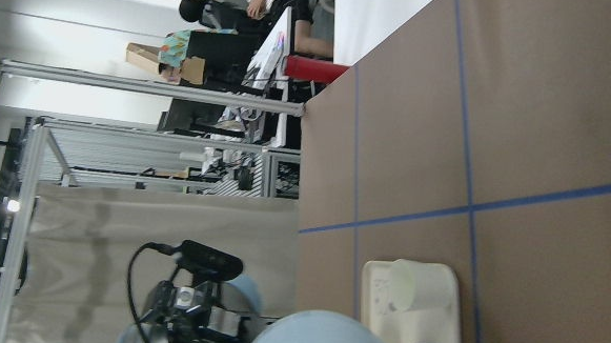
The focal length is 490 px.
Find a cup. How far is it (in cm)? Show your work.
Position in the image: (423, 286)
Edges: (390, 285), (454, 285)
Size in the image = 454 − 390 = 64 px
Actual size ≈ 9.9 cm
Distance from the camera = focal length × actual size ÷ size in the image = 490 × 9.9 ÷ 64 = 75.8 cm
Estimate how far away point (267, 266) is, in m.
2.011
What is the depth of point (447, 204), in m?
0.810
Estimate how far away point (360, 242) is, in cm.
109.2
